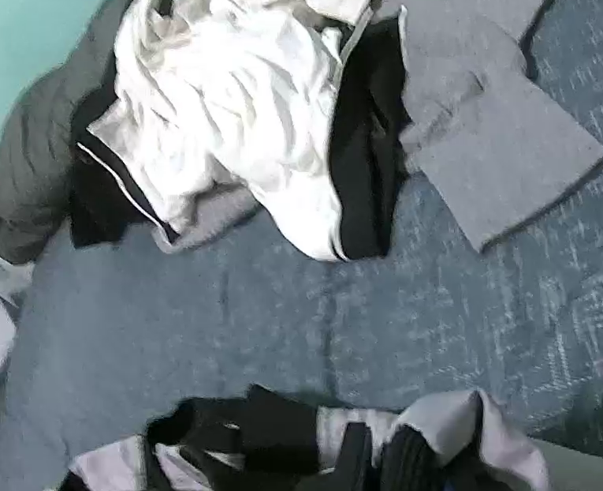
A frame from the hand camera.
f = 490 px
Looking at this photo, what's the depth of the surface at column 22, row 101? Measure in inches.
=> Estimated at 38.6 in.
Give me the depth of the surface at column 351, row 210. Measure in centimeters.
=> About 27.7 cm from the camera.
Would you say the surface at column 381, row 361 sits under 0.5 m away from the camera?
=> Yes.
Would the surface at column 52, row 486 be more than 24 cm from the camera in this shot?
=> Yes.
